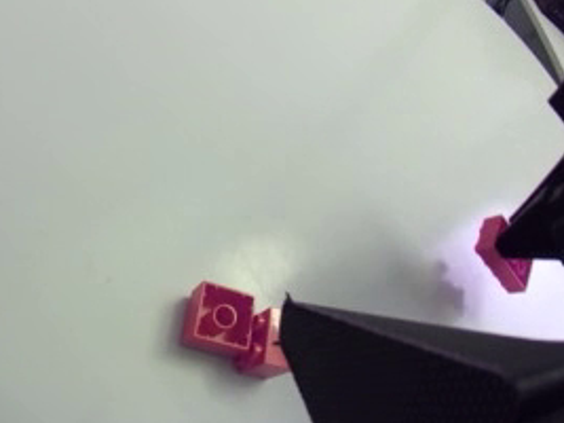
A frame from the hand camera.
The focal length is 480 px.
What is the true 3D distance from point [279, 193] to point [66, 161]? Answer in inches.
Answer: 6 inches.
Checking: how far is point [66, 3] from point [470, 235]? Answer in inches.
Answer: 16 inches.
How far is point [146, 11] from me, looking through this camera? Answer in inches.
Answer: 14 inches.
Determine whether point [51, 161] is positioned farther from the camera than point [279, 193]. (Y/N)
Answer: N.
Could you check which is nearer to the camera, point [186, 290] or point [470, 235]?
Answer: Point [186, 290].
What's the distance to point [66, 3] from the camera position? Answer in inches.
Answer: 13 inches.
